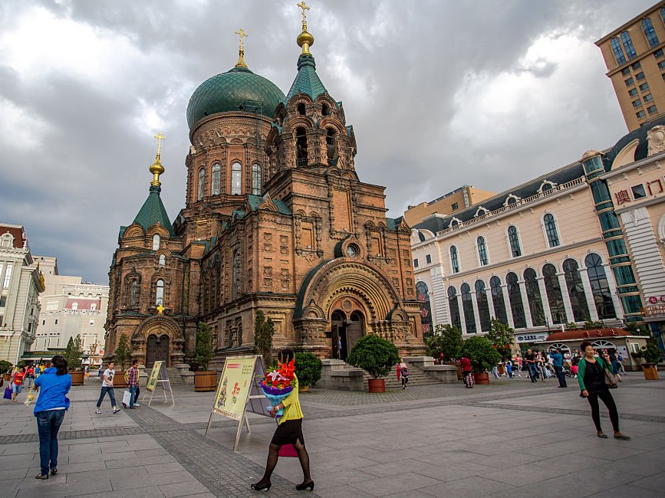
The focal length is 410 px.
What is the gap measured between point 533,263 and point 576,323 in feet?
23.5

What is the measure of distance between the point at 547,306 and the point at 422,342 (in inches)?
814

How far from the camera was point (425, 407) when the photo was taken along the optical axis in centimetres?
1259

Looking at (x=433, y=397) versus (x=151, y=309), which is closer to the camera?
(x=433, y=397)

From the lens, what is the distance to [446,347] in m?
27.2

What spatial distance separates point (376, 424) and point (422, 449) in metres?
2.76

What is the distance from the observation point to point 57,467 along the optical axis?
609 cm

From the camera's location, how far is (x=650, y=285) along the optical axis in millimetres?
34718

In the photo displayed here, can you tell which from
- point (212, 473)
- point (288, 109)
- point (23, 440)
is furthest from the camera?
point (288, 109)

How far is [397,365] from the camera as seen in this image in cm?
2137

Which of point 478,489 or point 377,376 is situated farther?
point 377,376

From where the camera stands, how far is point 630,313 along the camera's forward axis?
1402 inches

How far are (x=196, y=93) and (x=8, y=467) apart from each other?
40.8 meters

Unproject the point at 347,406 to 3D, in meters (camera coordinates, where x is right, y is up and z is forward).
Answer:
(0.48, -5.11, 13.32)

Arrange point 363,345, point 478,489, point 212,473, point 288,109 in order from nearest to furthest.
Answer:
1. point 478,489
2. point 212,473
3. point 363,345
4. point 288,109

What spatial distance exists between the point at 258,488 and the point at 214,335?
25588mm

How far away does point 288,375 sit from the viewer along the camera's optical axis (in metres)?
5.73

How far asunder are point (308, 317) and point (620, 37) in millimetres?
67973

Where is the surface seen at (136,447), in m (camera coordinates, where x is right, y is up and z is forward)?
(-3.70, -3.76, 7.58)

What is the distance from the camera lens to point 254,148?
1528 inches

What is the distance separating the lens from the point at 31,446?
7.76 meters

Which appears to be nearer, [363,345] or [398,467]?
[398,467]

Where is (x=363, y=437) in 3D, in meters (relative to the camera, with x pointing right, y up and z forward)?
(0.61, -3.74, 8.14)
